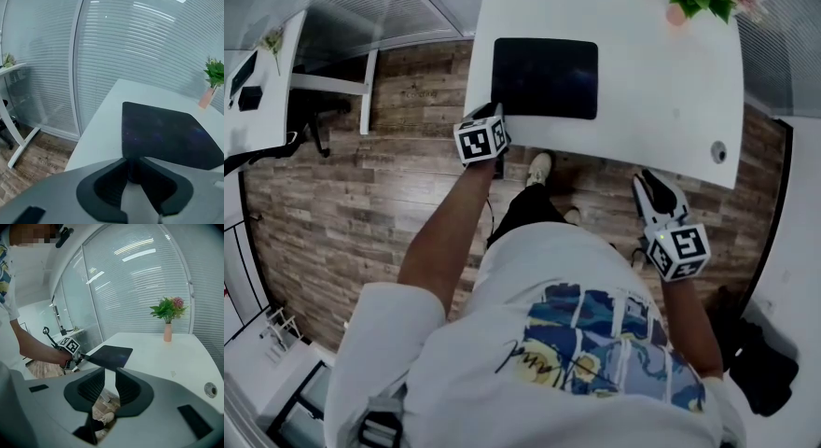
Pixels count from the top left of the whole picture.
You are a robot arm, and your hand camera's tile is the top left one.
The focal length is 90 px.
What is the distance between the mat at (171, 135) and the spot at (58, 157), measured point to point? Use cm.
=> 104.0cm
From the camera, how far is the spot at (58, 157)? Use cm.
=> 81.0cm
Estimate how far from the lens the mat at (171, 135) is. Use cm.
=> 14.3cm
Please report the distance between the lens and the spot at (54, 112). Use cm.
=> 85.6cm
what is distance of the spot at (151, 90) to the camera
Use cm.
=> 40.9cm
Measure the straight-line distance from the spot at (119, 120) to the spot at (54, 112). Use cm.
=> 90.1cm
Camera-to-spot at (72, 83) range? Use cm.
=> 62.1cm
